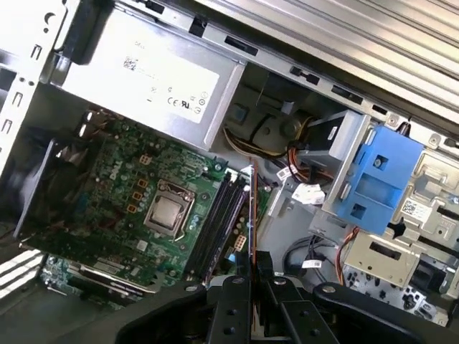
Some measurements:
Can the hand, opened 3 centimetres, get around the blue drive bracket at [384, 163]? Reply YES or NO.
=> NO
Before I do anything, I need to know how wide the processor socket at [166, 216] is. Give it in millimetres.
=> Probably around 50 millimetres.
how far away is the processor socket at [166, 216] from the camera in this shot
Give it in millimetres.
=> Looks like 376 millimetres.
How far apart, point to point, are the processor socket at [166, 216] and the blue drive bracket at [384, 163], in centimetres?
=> I'd say 26.4 centimetres.
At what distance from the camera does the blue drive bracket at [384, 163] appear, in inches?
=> It's about 9.1 inches away.
